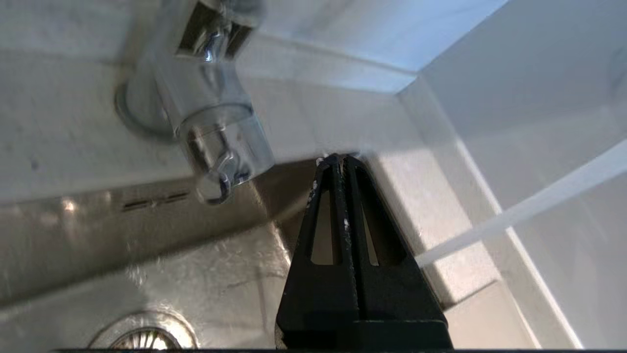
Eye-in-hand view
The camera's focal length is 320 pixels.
Query: Check whether the distance from the camera to the surface at (583, 307) is below 27 cm.
Result: nope
Query: Distance between the surface at (506, 261) and the surface at (221, 93) please
I need it in cm. A rough figure will do.
Result: around 48 cm
Query: How much distance separates the camera from the surface at (248, 266) in cm? A rough figure will do.
Result: around 47 cm
Query: How much farther into the scene does the surface at (494, 190) lie than the surface at (221, 93) in cm? A rough figure will do.
Result: around 29 cm
Query: From where this photo was taken, how far away is the surface at (483, 154) in cm? A rough figure will do.
Result: around 47 cm
